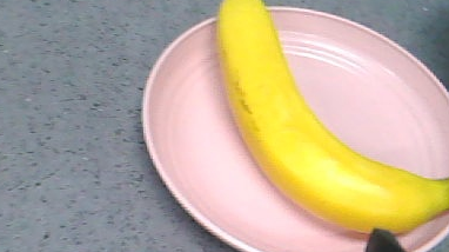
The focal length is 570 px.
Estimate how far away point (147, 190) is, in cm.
32.6
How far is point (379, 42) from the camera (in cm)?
38.6
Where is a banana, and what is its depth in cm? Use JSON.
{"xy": [347, 189], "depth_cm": 29.7}
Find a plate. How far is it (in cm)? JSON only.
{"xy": [375, 95], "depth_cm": 38.3}
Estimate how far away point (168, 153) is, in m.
0.328
